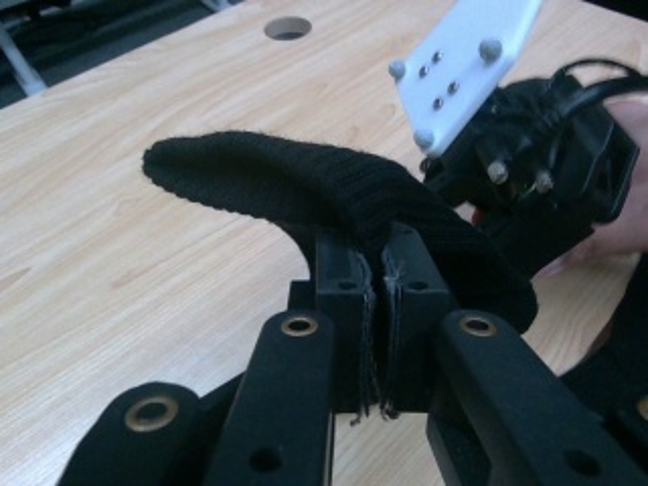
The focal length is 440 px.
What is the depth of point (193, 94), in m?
0.40
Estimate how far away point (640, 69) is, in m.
0.39
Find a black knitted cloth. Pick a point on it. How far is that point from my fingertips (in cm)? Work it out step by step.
Where the fingertips would meet: pixel (359, 272), depth ≈ 11.4 cm
Black knitted cloth: pixel (308, 187), depth ≈ 10.3 cm
Ahead = object depth - fingertip depth = 10.3 - 11.4 = -1.1 cm
Right of the fingertips ≈ -1.3 cm
Down from the fingertips ≈ -2.1 cm
Total distance = √(ahead² + right² + down²) = √((-1.1)² + (-1.3)² + (-2.1)²) = 2.7 cm
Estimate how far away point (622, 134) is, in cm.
15.6
